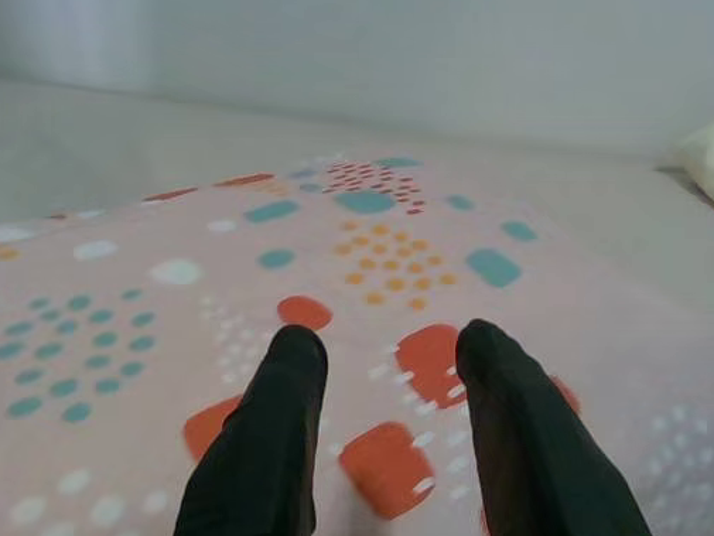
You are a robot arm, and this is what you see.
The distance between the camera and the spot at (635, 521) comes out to 6.5cm.
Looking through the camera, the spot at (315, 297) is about 22.6cm away.
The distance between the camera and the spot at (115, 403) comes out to 17.0cm.
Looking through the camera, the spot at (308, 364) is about 9.2cm away.
